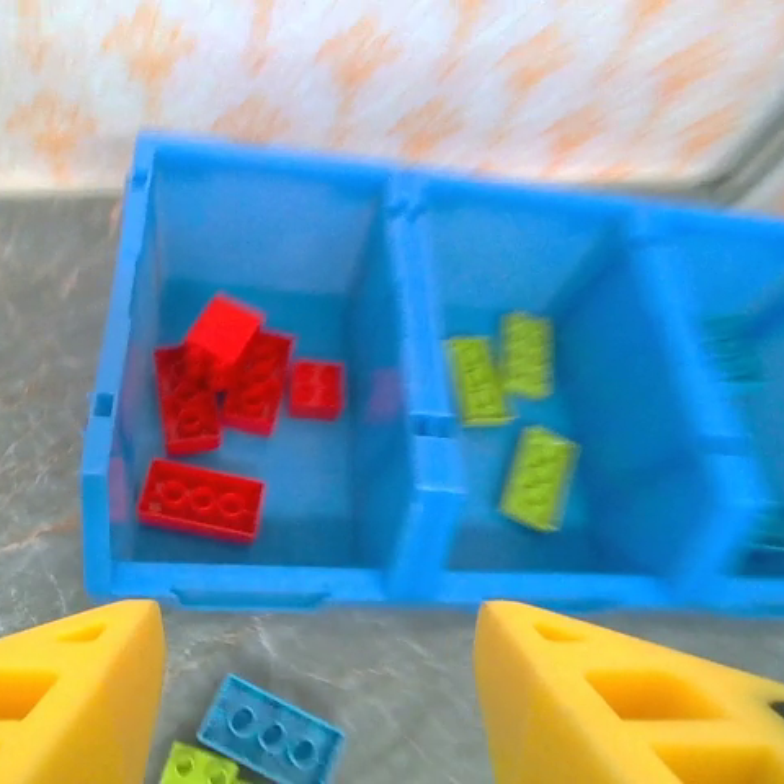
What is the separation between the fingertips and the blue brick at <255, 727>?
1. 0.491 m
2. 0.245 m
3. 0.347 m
2
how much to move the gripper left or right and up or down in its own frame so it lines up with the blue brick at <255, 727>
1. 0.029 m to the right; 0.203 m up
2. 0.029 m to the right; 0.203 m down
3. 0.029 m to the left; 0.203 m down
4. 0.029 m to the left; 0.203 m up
3
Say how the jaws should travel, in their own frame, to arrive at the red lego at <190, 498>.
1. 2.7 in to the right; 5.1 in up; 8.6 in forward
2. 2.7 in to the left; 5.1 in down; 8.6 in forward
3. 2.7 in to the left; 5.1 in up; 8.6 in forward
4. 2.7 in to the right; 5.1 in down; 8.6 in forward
2
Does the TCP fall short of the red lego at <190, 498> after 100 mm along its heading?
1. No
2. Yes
2
